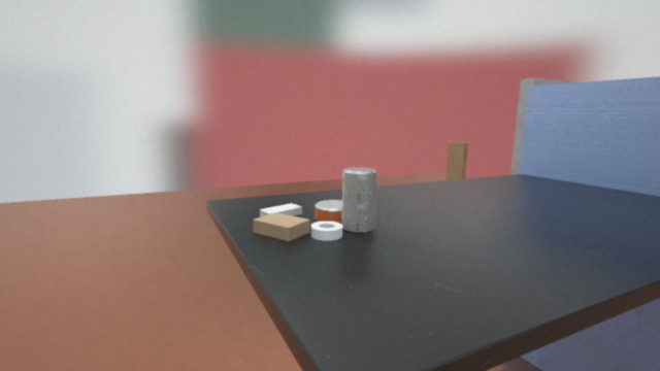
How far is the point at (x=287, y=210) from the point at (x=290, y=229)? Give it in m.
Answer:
0.156
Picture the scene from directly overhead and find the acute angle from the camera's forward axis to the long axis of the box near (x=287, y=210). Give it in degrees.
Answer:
46
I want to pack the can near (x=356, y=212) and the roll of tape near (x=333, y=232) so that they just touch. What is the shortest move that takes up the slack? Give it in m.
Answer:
0.013
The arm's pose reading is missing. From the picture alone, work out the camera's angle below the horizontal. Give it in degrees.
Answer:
11
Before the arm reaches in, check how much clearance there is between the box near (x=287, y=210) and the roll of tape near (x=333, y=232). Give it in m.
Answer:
0.118
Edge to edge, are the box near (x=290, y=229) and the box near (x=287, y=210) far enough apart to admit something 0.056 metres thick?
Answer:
nope
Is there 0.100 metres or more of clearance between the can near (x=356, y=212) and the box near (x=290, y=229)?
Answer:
nope
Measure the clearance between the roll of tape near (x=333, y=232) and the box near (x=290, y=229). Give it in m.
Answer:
0.007
